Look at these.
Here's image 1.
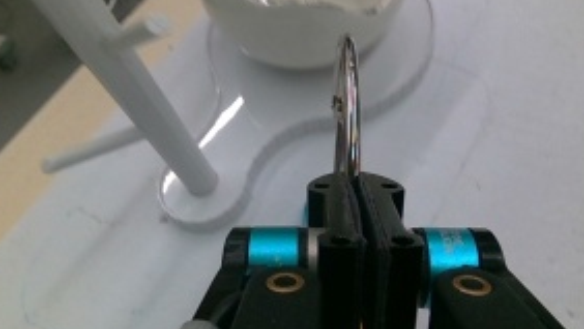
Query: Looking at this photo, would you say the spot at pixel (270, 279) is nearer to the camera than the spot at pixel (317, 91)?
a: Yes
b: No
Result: a: Yes
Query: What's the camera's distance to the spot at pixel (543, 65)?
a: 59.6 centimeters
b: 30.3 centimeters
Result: b: 30.3 centimeters
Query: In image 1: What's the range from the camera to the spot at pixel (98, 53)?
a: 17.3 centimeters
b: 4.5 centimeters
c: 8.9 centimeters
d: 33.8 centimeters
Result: a: 17.3 centimeters
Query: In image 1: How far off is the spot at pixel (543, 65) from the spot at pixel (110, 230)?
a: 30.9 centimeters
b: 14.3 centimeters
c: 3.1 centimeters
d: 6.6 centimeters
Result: a: 30.9 centimeters
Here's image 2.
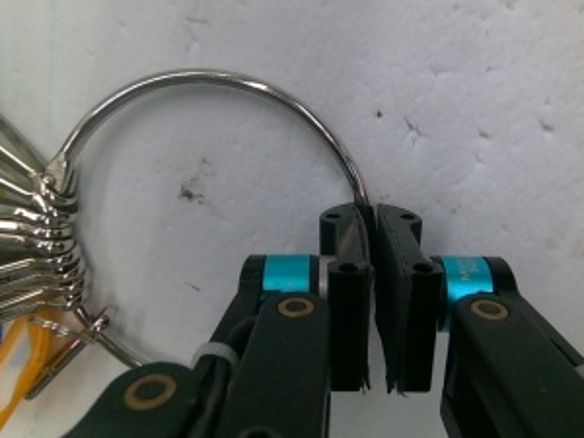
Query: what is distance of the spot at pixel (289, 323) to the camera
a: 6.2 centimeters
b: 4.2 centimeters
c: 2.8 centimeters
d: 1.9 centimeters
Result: a: 6.2 centimeters
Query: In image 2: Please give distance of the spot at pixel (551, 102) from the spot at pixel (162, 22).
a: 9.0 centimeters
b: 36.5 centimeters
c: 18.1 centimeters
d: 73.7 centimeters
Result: a: 9.0 centimeters
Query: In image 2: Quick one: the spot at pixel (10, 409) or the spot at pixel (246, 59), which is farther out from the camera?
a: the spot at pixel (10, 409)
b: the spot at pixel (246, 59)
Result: a: the spot at pixel (10, 409)
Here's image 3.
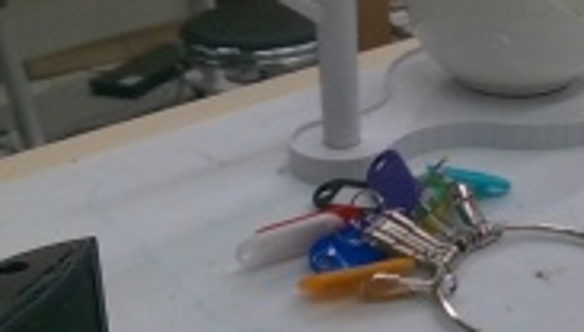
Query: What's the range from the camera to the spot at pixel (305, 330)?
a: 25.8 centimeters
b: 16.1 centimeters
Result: a: 25.8 centimeters
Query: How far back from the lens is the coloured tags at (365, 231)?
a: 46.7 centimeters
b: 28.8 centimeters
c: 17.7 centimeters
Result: b: 28.8 centimeters
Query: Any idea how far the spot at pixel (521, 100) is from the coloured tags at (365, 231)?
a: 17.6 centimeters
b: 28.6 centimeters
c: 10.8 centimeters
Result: a: 17.6 centimeters
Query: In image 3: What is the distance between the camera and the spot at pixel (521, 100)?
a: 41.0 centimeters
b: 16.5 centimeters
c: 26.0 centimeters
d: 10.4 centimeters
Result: a: 41.0 centimeters
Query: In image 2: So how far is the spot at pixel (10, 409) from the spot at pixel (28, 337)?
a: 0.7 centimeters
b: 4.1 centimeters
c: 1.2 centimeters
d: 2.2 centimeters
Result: d: 2.2 centimeters
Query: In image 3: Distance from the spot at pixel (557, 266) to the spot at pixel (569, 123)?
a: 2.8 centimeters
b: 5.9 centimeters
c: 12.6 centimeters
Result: c: 12.6 centimeters
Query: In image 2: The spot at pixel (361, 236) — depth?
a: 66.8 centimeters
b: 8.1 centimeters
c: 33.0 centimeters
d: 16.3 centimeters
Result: b: 8.1 centimeters
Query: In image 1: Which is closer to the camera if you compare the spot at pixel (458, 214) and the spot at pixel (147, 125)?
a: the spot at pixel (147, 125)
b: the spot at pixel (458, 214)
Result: a: the spot at pixel (147, 125)
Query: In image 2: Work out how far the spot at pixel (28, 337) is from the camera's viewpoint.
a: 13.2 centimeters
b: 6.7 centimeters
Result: a: 13.2 centimeters
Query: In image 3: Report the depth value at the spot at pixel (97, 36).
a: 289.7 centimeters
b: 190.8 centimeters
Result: b: 190.8 centimeters
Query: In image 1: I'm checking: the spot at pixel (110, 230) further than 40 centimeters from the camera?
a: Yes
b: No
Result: b: No
